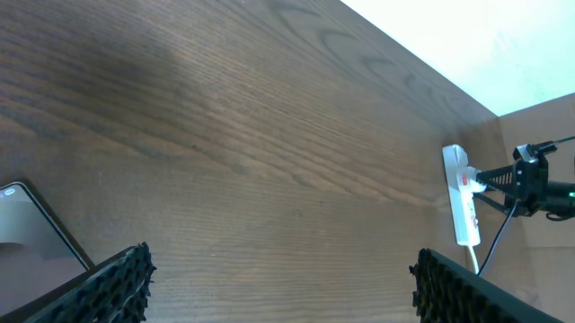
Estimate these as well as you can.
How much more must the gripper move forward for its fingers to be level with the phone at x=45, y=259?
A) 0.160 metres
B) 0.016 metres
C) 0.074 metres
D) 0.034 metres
C)

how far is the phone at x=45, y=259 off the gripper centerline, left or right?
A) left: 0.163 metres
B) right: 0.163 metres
A)

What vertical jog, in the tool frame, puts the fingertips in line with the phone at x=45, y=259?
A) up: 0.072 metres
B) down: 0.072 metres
B)

